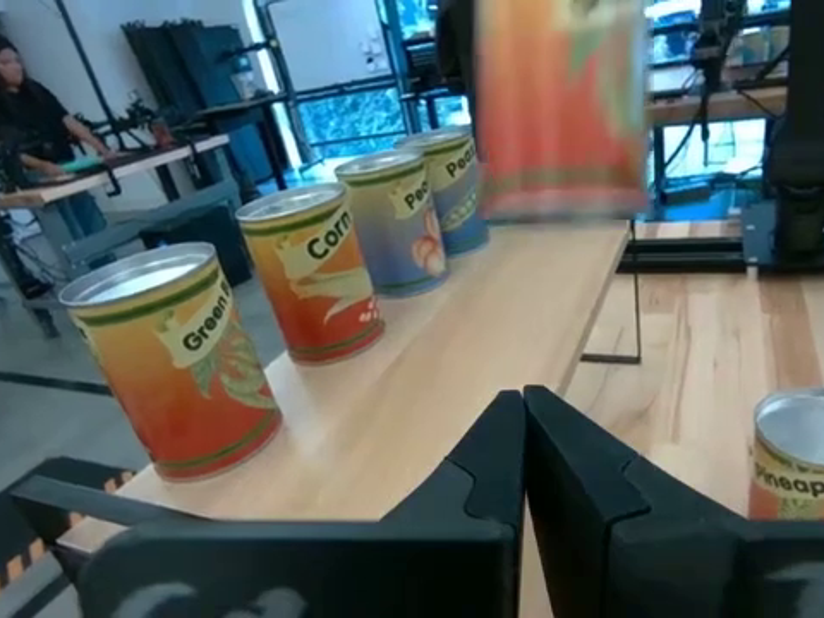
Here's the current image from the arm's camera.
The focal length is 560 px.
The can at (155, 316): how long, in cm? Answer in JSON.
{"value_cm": 11.3}
